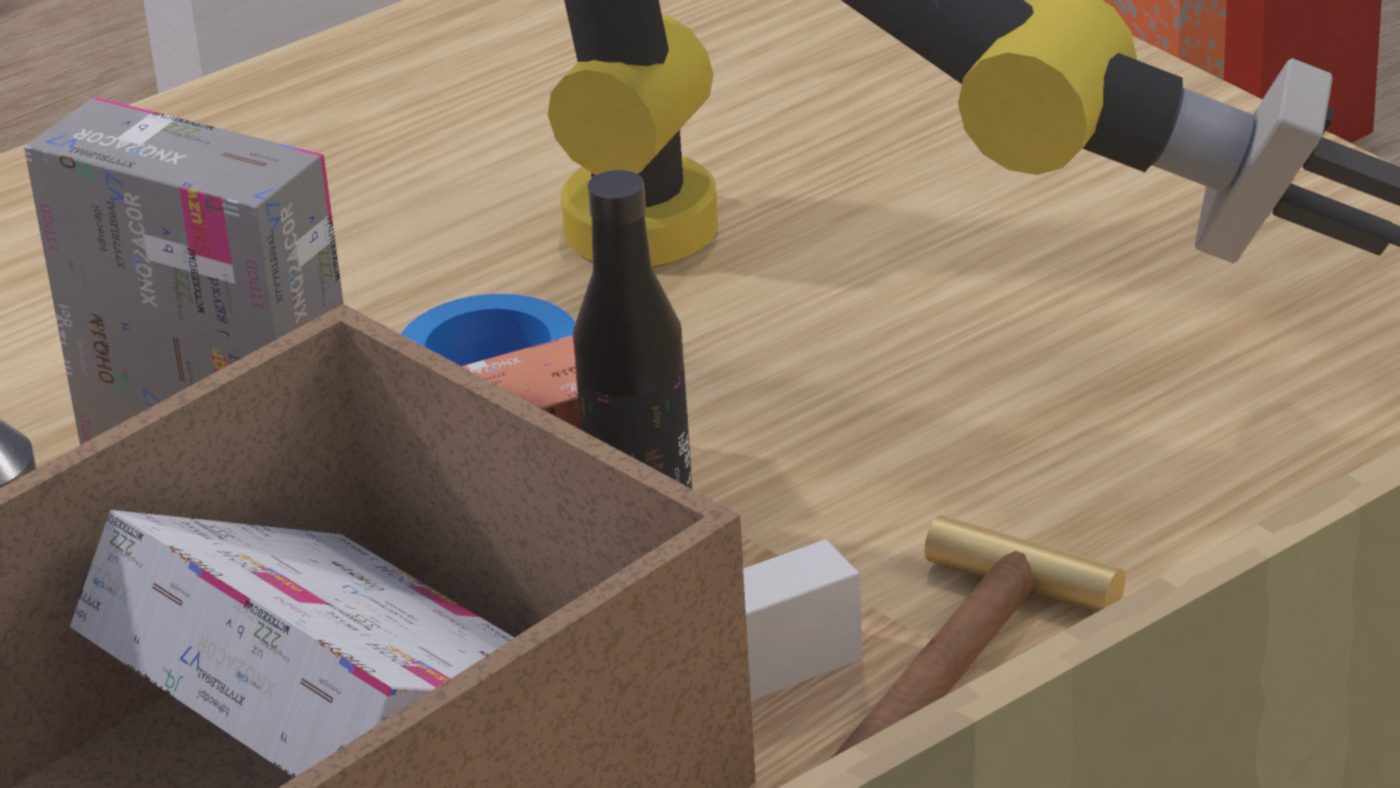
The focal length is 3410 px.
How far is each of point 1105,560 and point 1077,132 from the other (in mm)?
239

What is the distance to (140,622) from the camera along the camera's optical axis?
5.600 ft

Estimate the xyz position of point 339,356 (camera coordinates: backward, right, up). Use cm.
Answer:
(-183.9, -19.5, 2.0)

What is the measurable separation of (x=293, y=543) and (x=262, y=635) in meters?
0.15

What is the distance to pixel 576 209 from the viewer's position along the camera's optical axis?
218.4cm

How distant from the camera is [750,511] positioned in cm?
195.8

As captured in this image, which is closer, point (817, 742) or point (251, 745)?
point (251, 745)

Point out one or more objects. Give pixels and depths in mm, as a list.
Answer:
- box (173, 251): 1891 mm

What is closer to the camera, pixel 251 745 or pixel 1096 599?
pixel 251 745

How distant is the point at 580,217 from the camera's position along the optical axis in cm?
218.0

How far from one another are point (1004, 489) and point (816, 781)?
0.66m

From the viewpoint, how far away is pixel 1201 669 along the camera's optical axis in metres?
1.43

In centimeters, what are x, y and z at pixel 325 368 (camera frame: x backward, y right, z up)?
(-183.5, -20.2, 1.4)

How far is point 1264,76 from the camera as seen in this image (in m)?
3.50

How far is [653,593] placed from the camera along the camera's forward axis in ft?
5.36

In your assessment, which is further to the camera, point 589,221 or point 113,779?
point 589,221

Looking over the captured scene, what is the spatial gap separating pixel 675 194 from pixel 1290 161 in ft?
1.47

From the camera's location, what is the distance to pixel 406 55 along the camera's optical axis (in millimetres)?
2445
